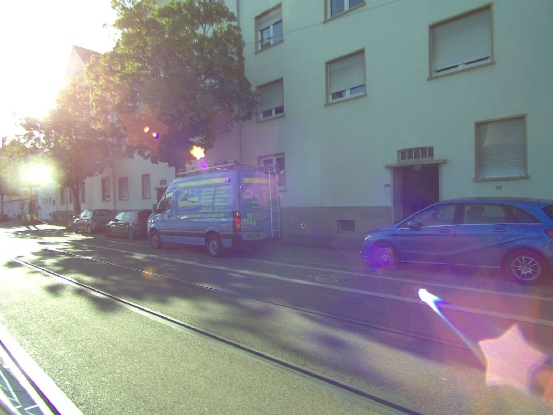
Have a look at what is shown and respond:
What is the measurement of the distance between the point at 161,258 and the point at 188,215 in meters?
1.77

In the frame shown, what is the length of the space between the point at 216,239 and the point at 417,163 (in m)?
6.77

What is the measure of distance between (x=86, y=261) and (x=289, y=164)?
8414mm

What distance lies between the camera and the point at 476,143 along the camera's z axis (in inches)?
391

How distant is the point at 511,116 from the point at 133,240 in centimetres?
1562

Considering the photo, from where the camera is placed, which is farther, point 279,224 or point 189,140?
point 189,140

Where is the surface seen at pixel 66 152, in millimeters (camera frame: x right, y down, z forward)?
(-13405, -3410, 22018)

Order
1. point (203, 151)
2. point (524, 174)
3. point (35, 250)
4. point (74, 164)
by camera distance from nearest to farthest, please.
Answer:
point (524, 174), point (35, 250), point (203, 151), point (74, 164)

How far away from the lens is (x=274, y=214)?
10603 mm

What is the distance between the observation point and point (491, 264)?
6577 mm

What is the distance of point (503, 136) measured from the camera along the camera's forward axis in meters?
9.60

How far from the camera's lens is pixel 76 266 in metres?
8.76

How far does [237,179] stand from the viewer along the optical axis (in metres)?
9.75

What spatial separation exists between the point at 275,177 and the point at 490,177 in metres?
6.14

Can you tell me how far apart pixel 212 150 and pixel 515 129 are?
44.0ft

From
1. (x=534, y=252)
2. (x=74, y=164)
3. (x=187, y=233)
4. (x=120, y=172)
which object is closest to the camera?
(x=534, y=252)

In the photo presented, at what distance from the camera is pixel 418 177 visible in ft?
43.4

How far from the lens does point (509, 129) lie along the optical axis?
9.50m

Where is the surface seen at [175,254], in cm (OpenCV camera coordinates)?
(-322, 145, 1093)

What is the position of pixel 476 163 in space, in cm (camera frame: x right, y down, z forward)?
(575, -124, 993)

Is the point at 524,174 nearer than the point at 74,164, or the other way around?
the point at 524,174

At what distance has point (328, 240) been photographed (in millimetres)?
12383
